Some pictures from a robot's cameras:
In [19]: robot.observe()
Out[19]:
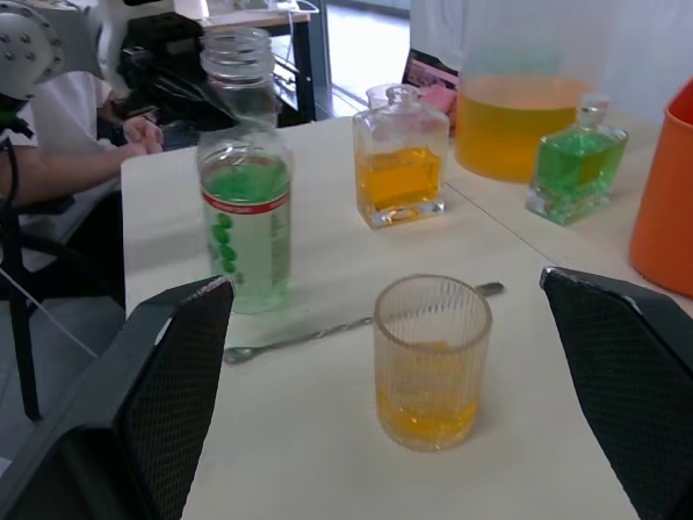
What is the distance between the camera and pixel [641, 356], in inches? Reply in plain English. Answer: Pixel [641, 356] sits 2.7 inches from the camera.
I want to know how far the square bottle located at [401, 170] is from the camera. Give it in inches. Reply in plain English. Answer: The image puts the square bottle located at [401, 170] at a depth of 18.7 inches.
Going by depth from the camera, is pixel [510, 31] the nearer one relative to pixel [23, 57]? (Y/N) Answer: N
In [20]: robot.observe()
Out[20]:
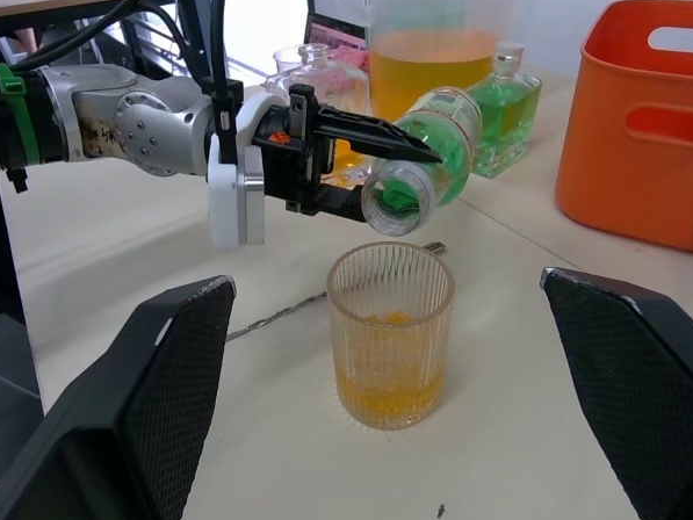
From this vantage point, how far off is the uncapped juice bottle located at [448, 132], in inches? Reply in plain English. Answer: The uncapped juice bottle located at [448, 132] sits 12.1 inches from the camera.
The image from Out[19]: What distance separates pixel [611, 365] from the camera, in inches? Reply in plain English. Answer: Pixel [611, 365] lies at roughly 3.1 inches from the camera.
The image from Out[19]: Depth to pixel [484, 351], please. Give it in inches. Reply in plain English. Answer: The distance from the camera to pixel [484, 351] comes out to 10.0 inches.
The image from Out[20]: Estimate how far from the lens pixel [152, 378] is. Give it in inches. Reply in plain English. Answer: Seen from the camera, pixel [152, 378] lies at a depth of 2.5 inches.
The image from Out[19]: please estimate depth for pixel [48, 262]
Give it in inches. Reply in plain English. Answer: The estimated depth of pixel [48, 262] from the camera is 38.9 inches.
